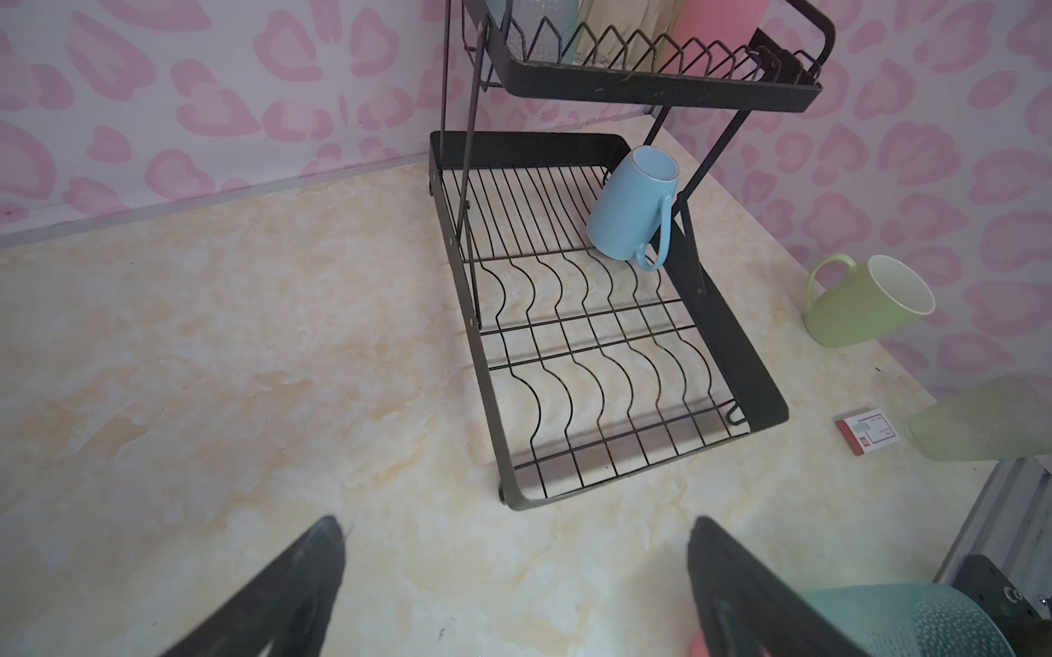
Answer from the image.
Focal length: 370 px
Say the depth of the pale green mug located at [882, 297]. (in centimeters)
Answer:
42.5 cm
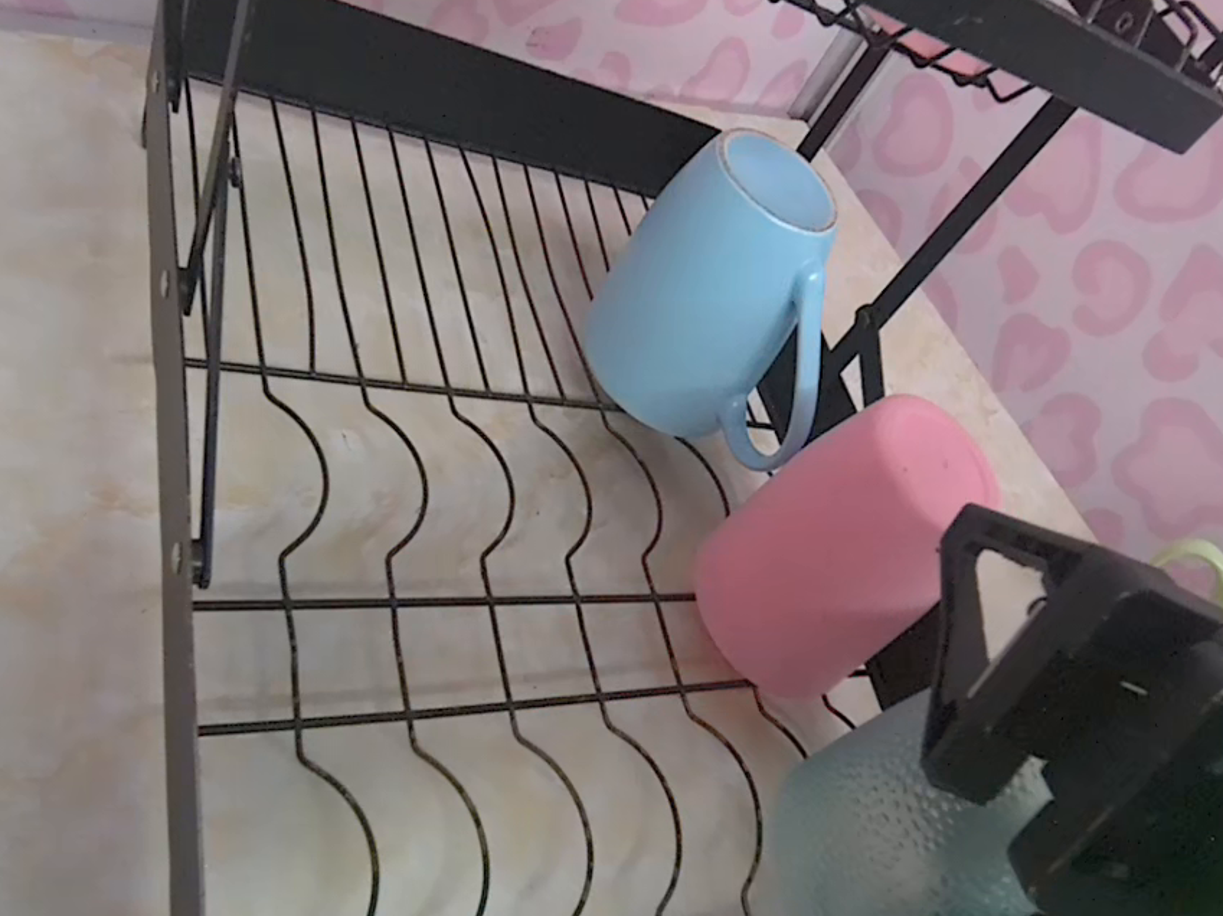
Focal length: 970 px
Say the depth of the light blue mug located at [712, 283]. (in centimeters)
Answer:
38.5 cm
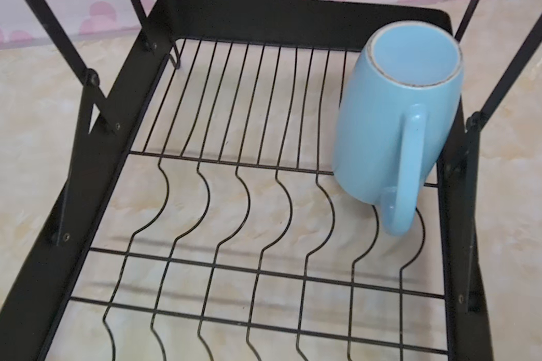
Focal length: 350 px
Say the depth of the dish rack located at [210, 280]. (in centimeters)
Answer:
26.5 cm
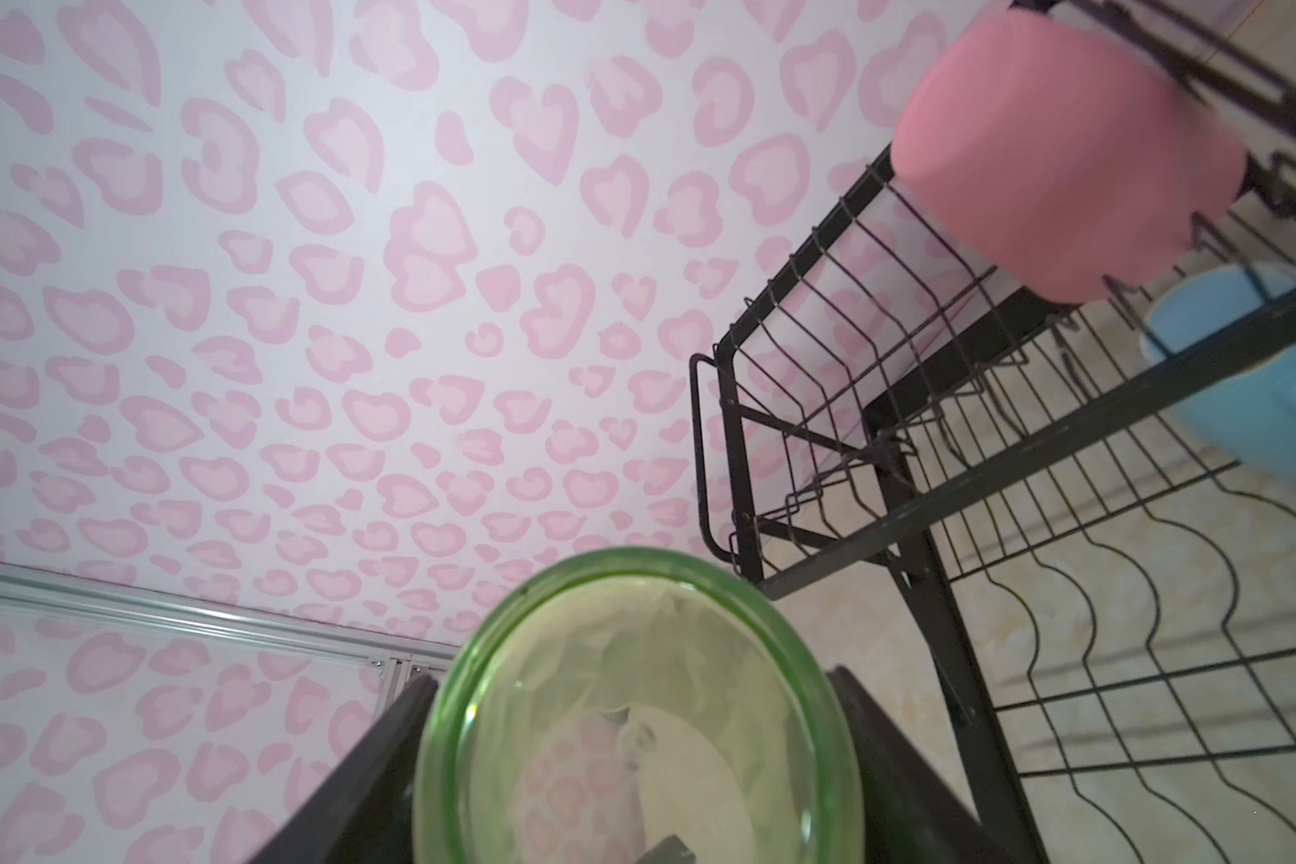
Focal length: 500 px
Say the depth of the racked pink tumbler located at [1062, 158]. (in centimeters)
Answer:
18.0 cm
